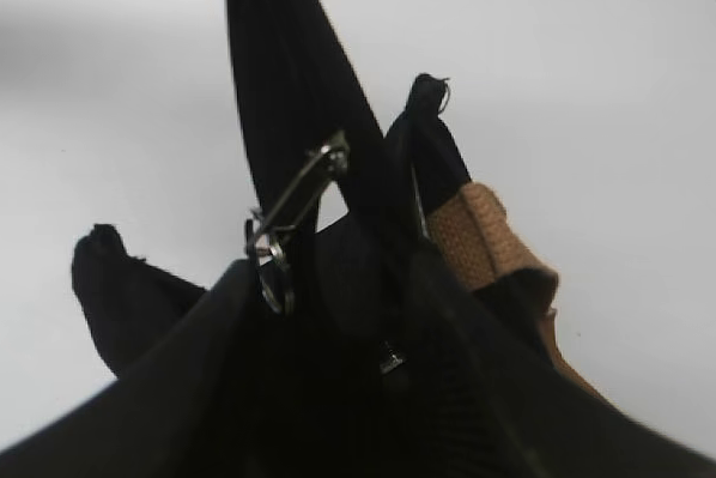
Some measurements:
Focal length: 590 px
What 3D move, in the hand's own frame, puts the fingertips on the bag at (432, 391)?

16 mm right, 1 mm down and 23 mm back in the hand's frame.

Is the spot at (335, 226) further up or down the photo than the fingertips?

The spot at (335, 226) is further up in the photo.

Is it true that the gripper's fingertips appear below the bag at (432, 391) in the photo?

No.

